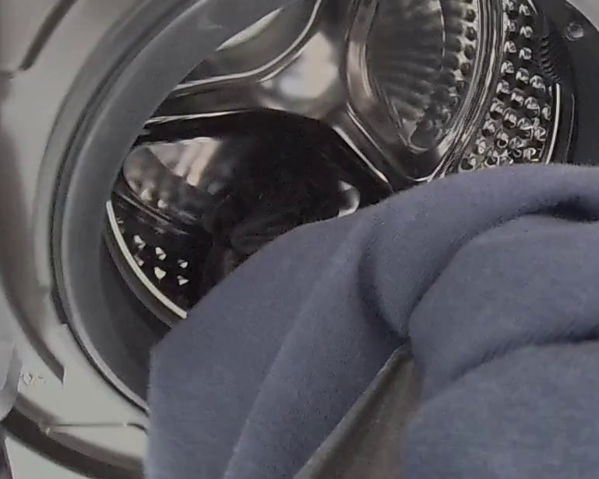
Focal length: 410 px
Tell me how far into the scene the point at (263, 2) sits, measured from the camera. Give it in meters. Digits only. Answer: 0.101
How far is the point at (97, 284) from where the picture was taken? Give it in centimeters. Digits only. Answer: 15.6
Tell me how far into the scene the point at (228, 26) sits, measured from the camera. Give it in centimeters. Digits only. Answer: 10.3
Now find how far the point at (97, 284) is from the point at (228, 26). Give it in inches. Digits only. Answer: 4.2
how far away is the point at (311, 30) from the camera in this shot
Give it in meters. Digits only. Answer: 0.369
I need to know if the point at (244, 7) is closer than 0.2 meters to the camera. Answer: Yep.
